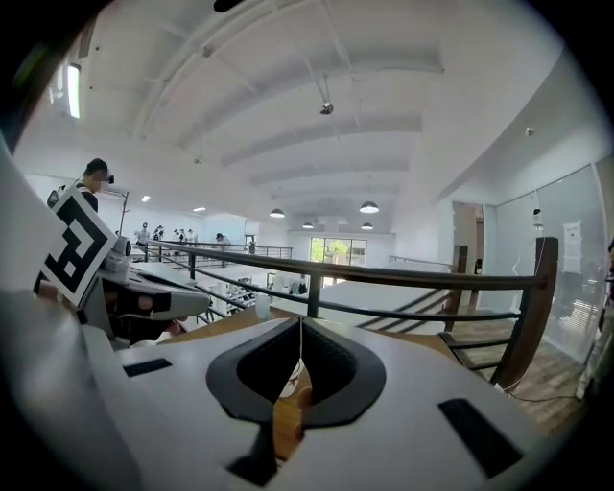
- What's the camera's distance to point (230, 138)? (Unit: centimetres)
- The range from the camera to point (230, 138) is 265.1cm.
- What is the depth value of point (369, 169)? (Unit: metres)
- The z-distance from the camera to point (369, 169) is 3.522m.
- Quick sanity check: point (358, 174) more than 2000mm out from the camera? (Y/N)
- Y
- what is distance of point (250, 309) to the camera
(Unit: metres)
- Point (250, 309) is at a depth of 0.748m.
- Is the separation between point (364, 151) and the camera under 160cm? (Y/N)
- N
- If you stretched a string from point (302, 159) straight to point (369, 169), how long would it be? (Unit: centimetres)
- Taking depth into account, point (302, 159) and point (369, 169) are 185.2cm apart.
